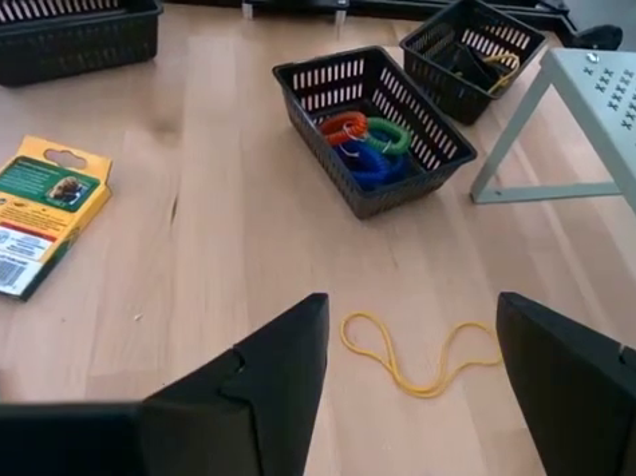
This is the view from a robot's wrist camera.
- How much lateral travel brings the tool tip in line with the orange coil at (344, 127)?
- 3.9 cm left, approximately.
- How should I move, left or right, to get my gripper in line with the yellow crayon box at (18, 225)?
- I'm going with left.
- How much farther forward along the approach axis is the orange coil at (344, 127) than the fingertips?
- Around 28.5 cm forward.
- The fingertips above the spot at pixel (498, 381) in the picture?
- Yes.
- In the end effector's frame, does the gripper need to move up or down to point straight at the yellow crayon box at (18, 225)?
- It's down in the gripper's frame.
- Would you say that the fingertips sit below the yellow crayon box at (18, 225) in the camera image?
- Yes.
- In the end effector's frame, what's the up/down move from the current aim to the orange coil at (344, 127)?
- Offset is 1.3 cm up.
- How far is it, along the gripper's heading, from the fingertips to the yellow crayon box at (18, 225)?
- Looks like 17.8 cm.
